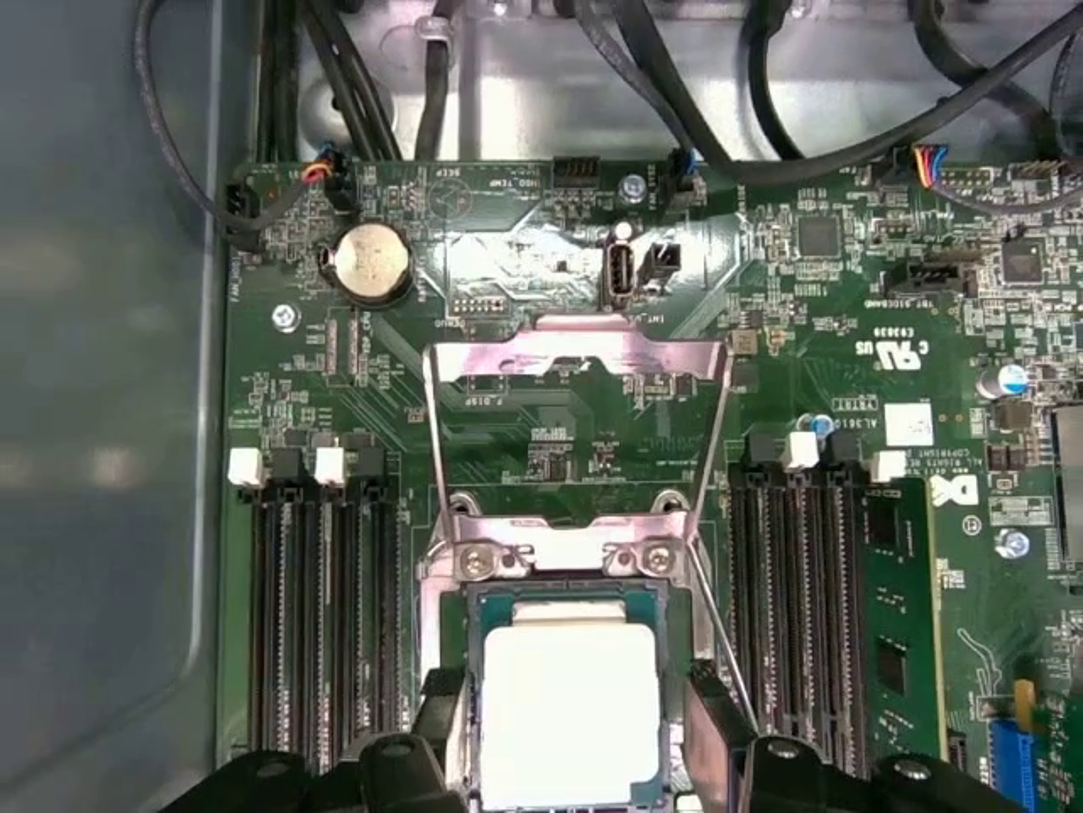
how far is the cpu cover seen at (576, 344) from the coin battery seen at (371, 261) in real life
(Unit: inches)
Around 2.3 in.
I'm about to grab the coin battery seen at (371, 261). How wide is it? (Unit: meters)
Around 0.022 m.
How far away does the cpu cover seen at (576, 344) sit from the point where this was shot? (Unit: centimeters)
Around 18.1 cm.
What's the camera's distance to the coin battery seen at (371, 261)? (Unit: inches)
Around 6.9 in.
